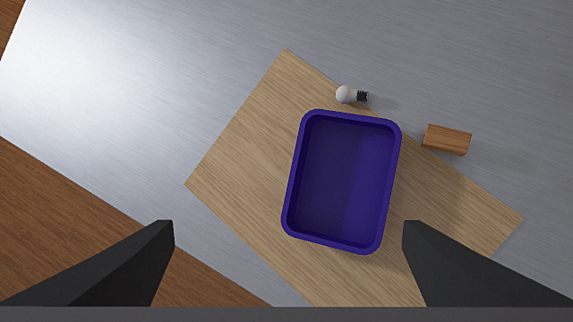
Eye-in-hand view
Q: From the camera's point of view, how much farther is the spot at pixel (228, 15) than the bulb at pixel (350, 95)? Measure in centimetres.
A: 8.2 cm
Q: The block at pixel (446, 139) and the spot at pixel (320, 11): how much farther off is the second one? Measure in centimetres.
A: 9.0 cm
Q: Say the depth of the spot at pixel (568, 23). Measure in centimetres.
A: 40.0 cm
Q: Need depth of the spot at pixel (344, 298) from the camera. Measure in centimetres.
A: 44.2 cm
